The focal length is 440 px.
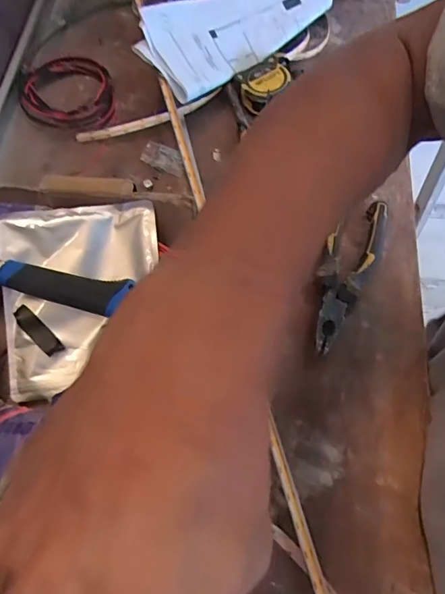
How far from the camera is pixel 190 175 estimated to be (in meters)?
0.494

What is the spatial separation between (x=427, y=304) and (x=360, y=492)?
3.588 ft

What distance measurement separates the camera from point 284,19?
61.5 cm

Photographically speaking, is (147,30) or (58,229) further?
(147,30)

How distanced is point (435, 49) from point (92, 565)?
0.266 meters

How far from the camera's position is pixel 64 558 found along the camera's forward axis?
0.381 feet

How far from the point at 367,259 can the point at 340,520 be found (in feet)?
0.845

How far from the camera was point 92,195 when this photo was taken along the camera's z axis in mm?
456

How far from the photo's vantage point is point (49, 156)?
556 mm

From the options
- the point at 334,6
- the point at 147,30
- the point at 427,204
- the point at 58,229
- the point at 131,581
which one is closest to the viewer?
the point at 131,581

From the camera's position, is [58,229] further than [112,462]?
Yes

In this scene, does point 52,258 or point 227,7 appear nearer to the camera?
point 52,258

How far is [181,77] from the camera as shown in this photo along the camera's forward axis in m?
0.530

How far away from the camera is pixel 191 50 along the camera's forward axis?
549 mm

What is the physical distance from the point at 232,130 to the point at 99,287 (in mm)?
273

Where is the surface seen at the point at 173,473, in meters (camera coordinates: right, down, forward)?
(-0.014, 0.049, 0.122)

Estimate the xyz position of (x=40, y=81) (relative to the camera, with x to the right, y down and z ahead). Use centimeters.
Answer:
(-25.4, -30.1, 61.1)

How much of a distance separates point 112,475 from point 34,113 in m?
0.579

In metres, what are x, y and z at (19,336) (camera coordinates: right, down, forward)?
(-0.198, 0.038, 0.426)

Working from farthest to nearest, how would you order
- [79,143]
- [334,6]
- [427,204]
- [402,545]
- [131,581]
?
[427,204] → [334,6] → [79,143] → [402,545] → [131,581]

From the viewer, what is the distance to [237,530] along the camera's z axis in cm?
12.9

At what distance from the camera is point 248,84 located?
55.9 centimetres

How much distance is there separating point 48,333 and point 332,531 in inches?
12.69
